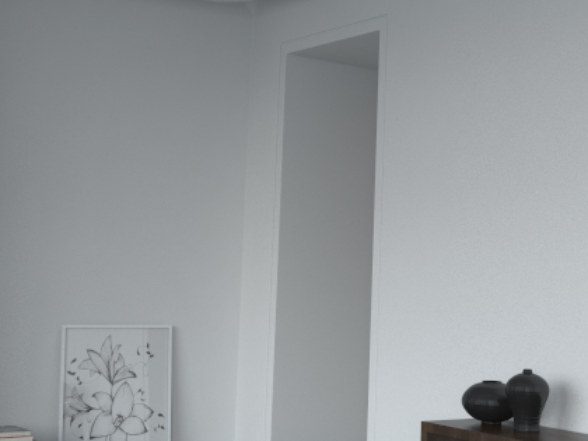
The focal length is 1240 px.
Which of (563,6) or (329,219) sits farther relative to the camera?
(329,219)

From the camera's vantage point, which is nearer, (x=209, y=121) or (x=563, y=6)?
(x=563, y=6)

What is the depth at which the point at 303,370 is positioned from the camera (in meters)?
7.10

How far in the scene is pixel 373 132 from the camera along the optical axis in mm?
7376

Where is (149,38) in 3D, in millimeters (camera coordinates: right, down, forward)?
(-824, -1038, 7080)

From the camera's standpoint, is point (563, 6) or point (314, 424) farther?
point (314, 424)

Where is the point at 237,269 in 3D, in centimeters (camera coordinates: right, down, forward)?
(-33, 28, 735)

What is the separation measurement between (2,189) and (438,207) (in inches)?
93.6

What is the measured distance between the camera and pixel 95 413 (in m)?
6.83

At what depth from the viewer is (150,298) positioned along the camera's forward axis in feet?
23.2

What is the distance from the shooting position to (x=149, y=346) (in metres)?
7.02

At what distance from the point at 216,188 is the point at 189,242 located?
357mm

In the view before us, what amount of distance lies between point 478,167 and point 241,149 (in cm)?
218

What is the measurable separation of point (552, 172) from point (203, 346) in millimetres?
2808

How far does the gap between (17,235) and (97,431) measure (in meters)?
1.13

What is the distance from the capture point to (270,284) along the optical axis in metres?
7.08

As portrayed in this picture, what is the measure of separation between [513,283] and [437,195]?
677 millimetres

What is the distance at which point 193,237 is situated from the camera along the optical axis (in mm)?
7211

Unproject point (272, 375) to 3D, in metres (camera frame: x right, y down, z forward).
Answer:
(-0.12, 0.86, 7.01)

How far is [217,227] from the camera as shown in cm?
729

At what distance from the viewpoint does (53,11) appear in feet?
22.3
